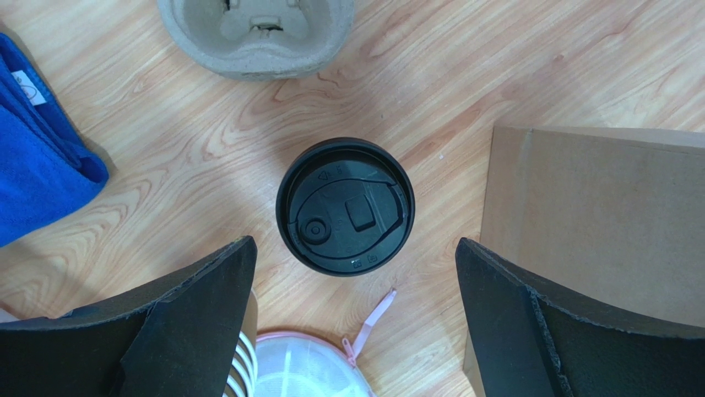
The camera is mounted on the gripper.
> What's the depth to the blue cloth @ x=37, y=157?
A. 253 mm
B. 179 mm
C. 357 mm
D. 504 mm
A. 253 mm
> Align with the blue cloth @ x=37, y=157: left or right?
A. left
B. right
A. left
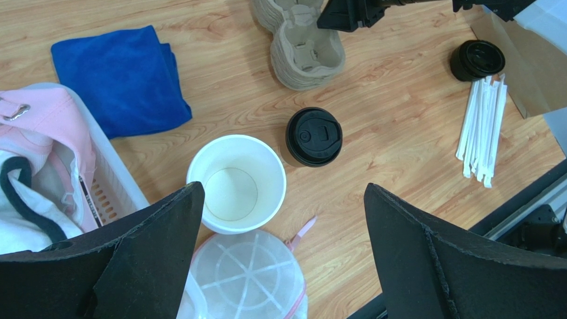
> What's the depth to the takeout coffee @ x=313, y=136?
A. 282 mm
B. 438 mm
B. 438 mm
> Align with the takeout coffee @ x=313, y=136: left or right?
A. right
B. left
A. right
